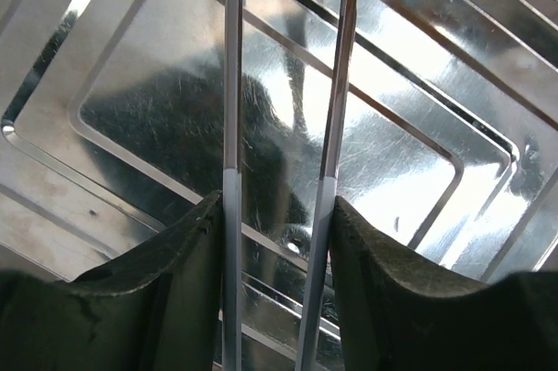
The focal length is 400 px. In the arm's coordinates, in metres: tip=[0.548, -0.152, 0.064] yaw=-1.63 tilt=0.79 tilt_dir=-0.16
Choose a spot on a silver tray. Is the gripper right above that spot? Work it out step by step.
Silver tray: at (510, 146)
Going straight down, the gripper lands at: (270, 183)
Gap right in the image: about 0.122 m
Gap up in the image: about 0.017 m
Image right, in the arm's axes = (cos(yaw), sin(yaw)) = (cos(-1.63), sin(-1.63)) = (-0.059, -0.998)
Image up, in the arm's axes = (-sin(yaw), cos(yaw)) = (0.998, -0.059)
Move = gap right * image right + gap up * image up = 0.122 * (-0.059, -0.998) + 0.017 * (0.998, -0.059) = (0.010, -0.123) m
New position = tip + move = (0.548, -0.152) + (0.010, -0.123) = (0.558, -0.275) m
Distance to move = sqrt(0.010^2 + (-0.123)^2) = 0.123 m
Lined up (within 0.02 m)? 0.123 >= 0.02, so no
